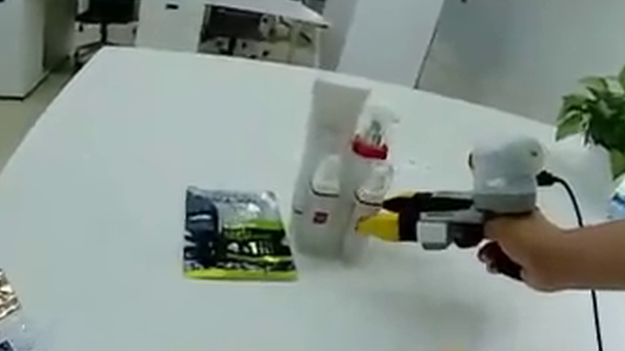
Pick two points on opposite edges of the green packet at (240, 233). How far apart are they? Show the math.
True size: about 11.5 cm
Edges: (184, 233), (286, 233)
Size in pixels = 286 - 184 = 102 px
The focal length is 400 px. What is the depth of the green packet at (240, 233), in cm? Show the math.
Distance = focal length * true size / size in pixels = 400 * 11.5 / 102 = 45.1 cm
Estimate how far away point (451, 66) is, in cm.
351.3
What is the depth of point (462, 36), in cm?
337.1
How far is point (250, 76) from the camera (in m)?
0.96
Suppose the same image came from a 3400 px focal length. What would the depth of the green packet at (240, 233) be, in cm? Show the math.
Distance = focal length * true size / size in pixels = 3400 * 11.5 / 102 = 383.3 cm
